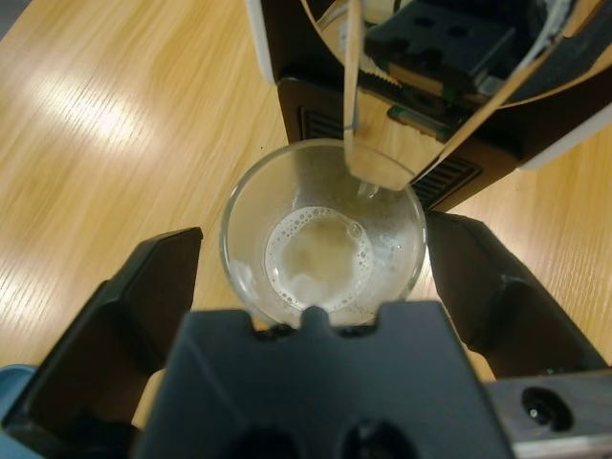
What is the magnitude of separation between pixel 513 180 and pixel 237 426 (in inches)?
10.14

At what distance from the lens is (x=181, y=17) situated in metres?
0.248

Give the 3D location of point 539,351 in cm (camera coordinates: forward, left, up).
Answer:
(6.7, -5.4, -2.5)

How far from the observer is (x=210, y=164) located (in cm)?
22.1

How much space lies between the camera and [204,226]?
21.2 cm

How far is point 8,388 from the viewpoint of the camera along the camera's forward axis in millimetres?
185

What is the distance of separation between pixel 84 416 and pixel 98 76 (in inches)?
11.24

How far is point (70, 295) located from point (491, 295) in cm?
25.5

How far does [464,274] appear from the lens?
90mm

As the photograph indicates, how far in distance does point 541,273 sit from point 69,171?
1.202 ft

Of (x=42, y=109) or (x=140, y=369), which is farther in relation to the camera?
(x=42, y=109)

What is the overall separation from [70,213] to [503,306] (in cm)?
27.5

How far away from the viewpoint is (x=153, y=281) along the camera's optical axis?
0.277 ft

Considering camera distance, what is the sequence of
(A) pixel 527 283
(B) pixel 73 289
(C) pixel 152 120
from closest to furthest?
(A) pixel 527 283
(B) pixel 73 289
(C) pixel 152 120

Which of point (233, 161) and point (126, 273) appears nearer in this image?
point (126, 273)

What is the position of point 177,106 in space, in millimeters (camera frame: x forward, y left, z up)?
(231, 110, 115)

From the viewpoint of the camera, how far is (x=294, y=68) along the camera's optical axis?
0.088 m

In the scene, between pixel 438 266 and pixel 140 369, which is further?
pixel 438 266

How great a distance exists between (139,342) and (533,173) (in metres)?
0.276

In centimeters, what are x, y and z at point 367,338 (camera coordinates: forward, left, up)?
(5.1, -1.0, -1.6)

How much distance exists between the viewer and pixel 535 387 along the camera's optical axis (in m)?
0.048

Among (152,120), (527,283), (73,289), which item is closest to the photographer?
(527,283)

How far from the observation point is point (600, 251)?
20.9 centimetres
